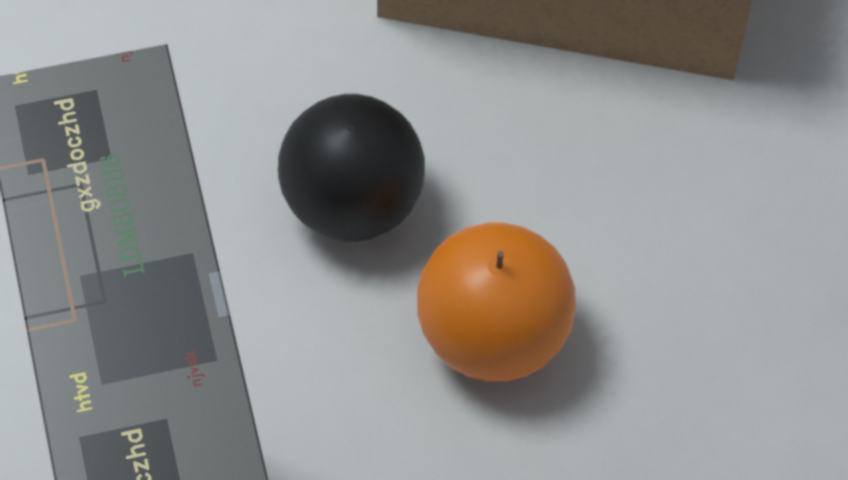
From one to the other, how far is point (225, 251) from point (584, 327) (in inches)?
5.90

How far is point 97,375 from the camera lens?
26.91 inches

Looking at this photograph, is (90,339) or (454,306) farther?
(454,306)

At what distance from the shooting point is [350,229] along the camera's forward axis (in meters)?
0.991

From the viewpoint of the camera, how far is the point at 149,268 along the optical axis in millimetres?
700

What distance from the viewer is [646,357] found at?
1001mm

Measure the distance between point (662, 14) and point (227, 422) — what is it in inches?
16.25

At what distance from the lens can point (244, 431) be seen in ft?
2.218

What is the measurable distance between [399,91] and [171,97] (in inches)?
13.35

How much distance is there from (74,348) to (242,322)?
0.319 metres

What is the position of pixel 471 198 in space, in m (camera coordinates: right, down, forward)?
(0.020, -0.017, 1.035)

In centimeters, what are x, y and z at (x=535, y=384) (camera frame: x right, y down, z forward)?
(4.4, 5.8, 99.4)

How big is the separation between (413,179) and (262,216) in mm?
74

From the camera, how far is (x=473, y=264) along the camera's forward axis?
95.5cm

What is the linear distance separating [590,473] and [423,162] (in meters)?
0.141

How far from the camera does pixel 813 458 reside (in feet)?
3.216

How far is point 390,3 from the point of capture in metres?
1.066

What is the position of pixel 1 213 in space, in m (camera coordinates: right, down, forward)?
(-0.174, -0.011, 1.028)

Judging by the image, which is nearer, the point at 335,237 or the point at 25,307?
the point at 25,307

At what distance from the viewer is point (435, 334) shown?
0.963 metres
